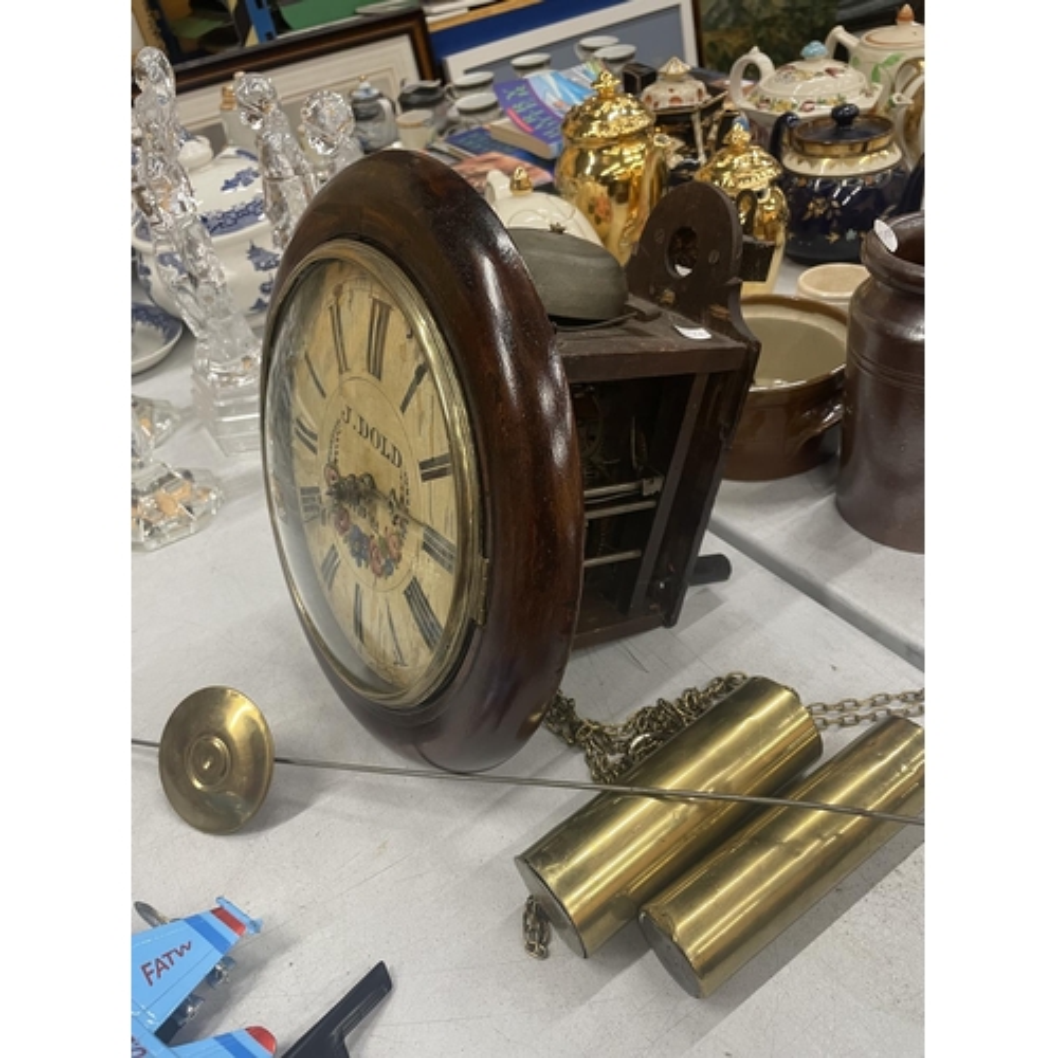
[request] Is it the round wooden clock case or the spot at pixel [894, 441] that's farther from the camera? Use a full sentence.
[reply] Between the round wooden clock case and the spot at pixel [894, 441], the one lying at greater depth is the spot at pixel [894, 441].
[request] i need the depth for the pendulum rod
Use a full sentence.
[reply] The camera sees the pendulum rod at a depth of 773 mm.
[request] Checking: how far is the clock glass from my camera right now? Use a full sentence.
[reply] From where the picture was taken, the clock glass is about 769 mm away.
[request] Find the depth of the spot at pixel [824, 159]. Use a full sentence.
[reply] The distance between the lens and the spot at pixel [824, 159] is 1158 mm.
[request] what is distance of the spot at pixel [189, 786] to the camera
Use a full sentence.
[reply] From where the picture was taken, the spot at pixel [189, 786] is about 832 mm away.
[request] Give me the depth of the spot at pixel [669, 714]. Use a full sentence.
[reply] The spot at pixel [669, 714] sits 849 mm from the camera.
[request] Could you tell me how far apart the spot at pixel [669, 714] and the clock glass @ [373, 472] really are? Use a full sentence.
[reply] A string stretched from the spot at pixel [669, 714] to the clock glass @ [373, 472] would measure 213 mm.
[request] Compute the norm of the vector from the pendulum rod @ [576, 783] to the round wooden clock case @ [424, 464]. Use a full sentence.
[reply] The 3D distance between the pendulum rod @ [576, 783] and the round wooden clock case @ [424, 464] comes to 176 mm.
